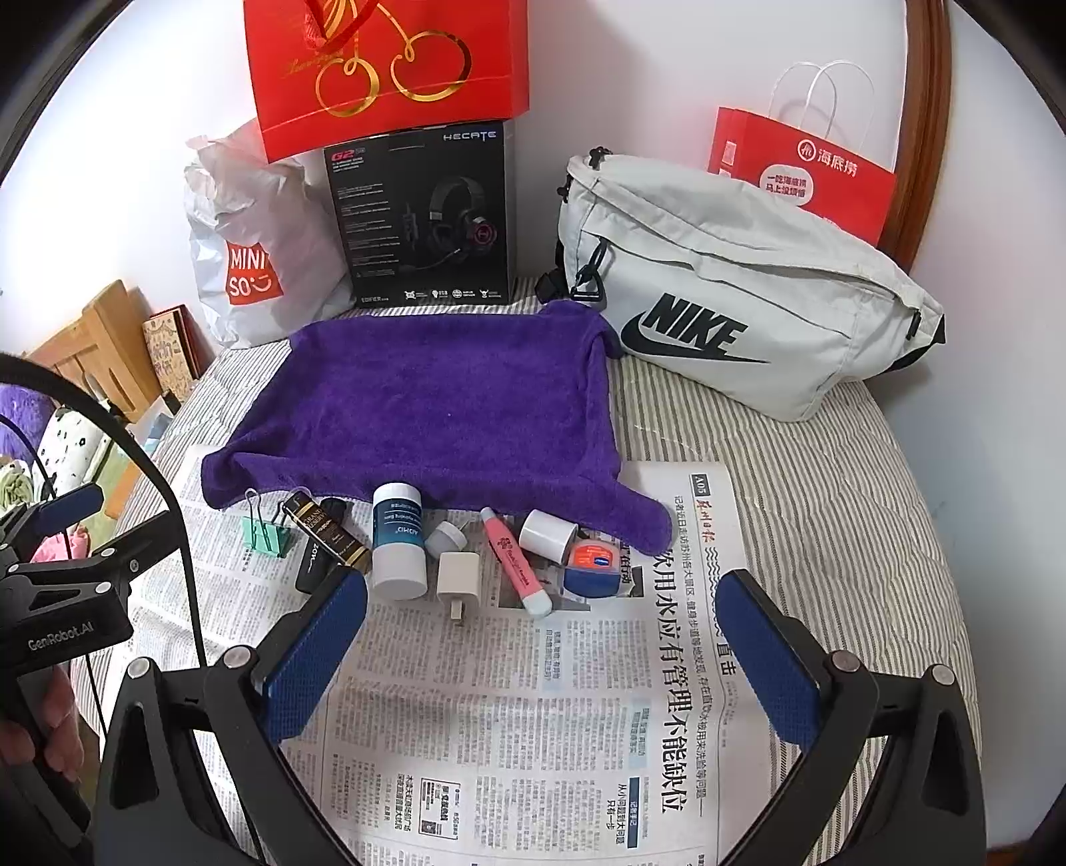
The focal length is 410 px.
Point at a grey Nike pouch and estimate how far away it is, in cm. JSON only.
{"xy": [745, 293], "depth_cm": 30.3}
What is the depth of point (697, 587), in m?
0.252
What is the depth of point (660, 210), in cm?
31.7
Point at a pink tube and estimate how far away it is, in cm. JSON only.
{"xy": [516, 561], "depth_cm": 25.8}
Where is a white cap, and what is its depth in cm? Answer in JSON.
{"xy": [547, 533], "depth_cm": 25.6}
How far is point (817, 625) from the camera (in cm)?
22.7
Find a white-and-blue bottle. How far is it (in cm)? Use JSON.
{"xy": [399, 538], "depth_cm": 24.4}
